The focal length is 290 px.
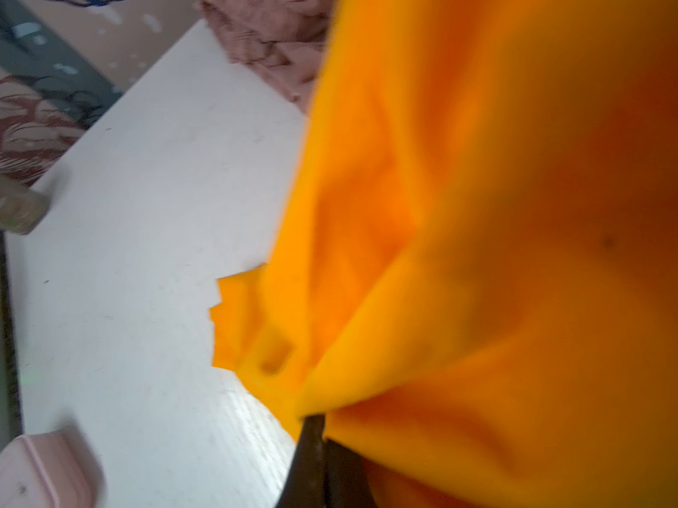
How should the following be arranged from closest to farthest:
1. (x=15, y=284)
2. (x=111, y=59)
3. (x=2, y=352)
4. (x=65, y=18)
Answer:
(x=2, y=352), (x=15, y=284), (x=65, y=18), (x=111, y=59)

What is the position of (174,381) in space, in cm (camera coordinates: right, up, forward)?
(-13.4, -9.7, 22.8)

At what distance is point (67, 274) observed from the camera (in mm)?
313

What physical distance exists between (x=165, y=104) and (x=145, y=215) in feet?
0.540

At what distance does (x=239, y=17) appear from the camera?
1.081ft

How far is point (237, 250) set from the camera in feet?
0.830

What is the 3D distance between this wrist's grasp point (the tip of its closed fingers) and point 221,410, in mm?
152

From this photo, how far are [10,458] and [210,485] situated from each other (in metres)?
0.169

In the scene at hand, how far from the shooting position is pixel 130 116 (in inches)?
15.33

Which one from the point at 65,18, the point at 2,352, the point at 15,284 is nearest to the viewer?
the point at 2,352

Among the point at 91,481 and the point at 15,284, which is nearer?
the point at 91,481

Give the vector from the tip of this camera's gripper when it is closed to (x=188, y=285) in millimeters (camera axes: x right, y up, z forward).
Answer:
(-133, 22, 161)

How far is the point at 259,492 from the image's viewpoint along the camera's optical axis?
0.183 metres

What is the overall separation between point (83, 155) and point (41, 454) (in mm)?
359

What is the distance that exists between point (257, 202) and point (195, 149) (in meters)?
0.125

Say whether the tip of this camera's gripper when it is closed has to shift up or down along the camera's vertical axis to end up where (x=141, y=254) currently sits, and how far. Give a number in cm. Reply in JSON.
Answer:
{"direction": "up", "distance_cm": 4.8}

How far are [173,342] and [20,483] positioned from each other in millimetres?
134

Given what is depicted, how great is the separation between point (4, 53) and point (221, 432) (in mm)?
555

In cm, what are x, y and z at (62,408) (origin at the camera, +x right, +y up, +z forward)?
(-25.5, -13.3, 25.2)

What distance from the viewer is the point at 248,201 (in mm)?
268

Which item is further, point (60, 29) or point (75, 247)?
point (60, 29)

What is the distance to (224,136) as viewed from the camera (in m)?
0.311

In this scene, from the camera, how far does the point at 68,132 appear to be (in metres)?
0.455

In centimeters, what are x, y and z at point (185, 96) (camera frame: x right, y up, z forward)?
(-20.3, 19.4, 36.4)

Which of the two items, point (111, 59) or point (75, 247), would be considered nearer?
point (75, 247)

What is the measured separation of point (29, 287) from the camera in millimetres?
327
